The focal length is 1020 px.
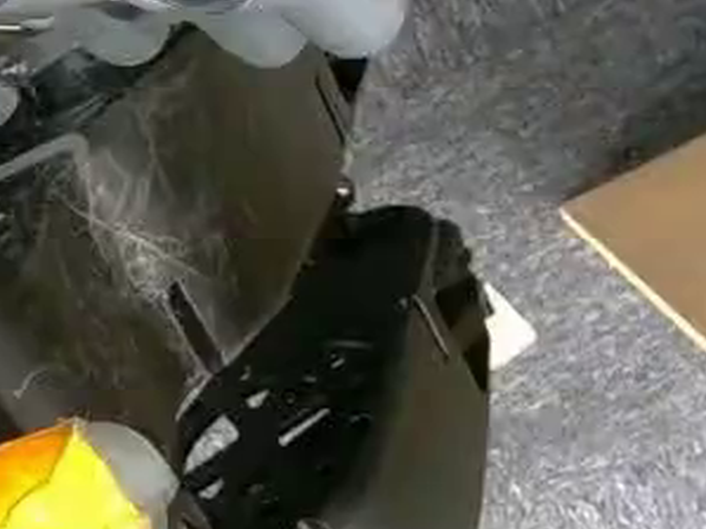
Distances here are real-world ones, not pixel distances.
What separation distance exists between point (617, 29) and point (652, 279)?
24.2 cm

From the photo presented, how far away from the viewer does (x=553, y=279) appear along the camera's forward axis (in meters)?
1.07

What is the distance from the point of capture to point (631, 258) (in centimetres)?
90.2

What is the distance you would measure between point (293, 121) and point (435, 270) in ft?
0.52

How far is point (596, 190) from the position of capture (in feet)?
3.35

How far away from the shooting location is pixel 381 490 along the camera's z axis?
400mm

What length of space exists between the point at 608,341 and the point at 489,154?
262mm

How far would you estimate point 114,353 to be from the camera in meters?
0.29

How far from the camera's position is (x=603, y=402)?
3.775ft

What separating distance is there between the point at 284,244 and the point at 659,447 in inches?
36.53

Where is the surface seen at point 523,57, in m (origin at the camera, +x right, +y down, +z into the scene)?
(0.143, -0.182, 0.956)

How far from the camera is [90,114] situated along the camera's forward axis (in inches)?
11.96

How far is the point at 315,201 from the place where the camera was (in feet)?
1.29

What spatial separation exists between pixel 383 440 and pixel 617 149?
67.0 cm

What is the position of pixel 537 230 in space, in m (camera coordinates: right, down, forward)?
(0.170, -0.031, 1.034)

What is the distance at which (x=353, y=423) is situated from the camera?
1.371 ft

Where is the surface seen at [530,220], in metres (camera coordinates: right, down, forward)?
(0.162, -0.040, 1.027)
